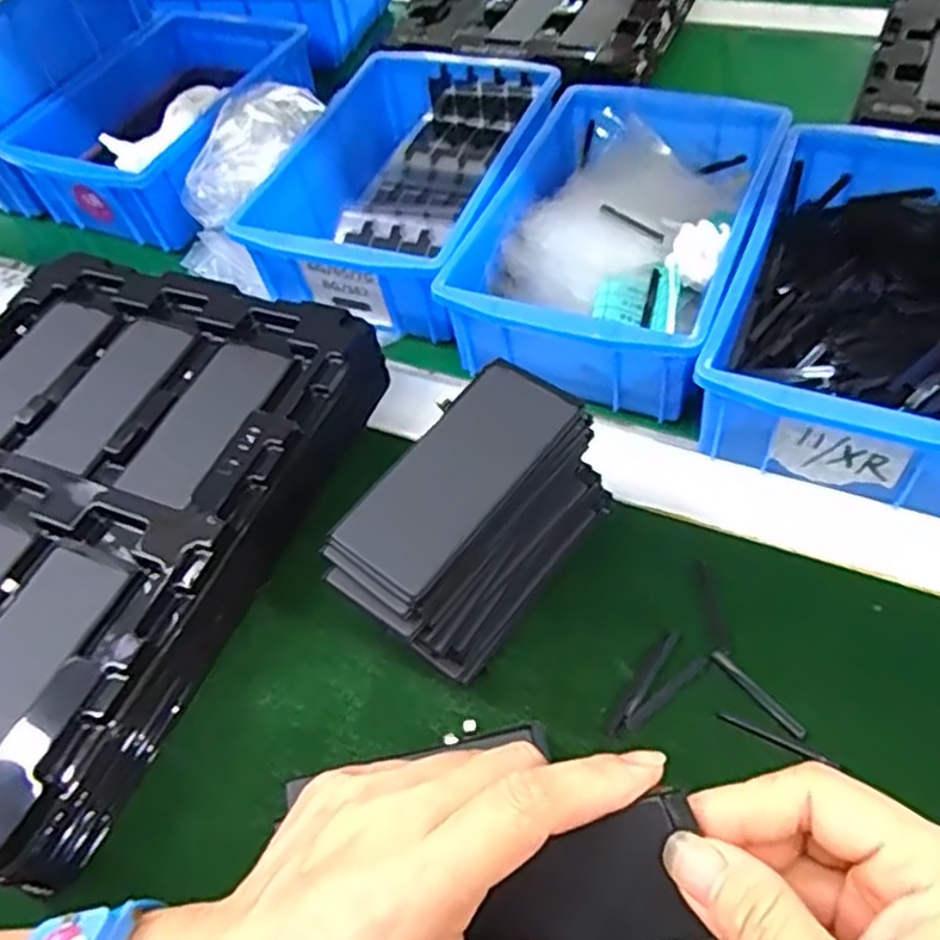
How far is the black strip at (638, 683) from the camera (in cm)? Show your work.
Edges: (673, 630), (608, 735)
Actual size ≈ 4.9 cm
Size in pixels = √((673 − 608)² + (735 − 630)²) = 123 px
Focal length ≈ 780 px
Distance from the camera = focal length × actual size / size in pixels = 780 × 4.9 / 123 = 31.1 cm
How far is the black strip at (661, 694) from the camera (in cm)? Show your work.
Edges: (624, 728), (707, 657)
Actual size ≈ 4.3 cm
Size in pixels = √((707 − 624)² + (728 − 657)²) = 109 px
Distance from the camera = focal length × actual size / size in pixels = 780 × 4.3 / 109 = 30.8 cm
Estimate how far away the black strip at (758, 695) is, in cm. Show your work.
Edges: (712, 651), (804, 737)
Actual size ≈ 4.9 cm
Size in pixels = √((804 − 712)² + (737 − 651)²) = 126 px
Distance from the camera = focal length × actual size / size in pixels = 780 × 4.9 / 126 = 30.3 cm
